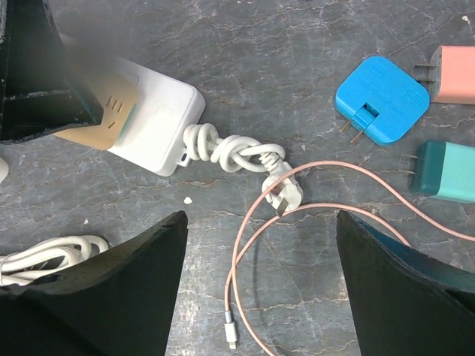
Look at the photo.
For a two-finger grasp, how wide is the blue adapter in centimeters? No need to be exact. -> approx. 6 cm
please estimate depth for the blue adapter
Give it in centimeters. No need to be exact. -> approx. 26 cm
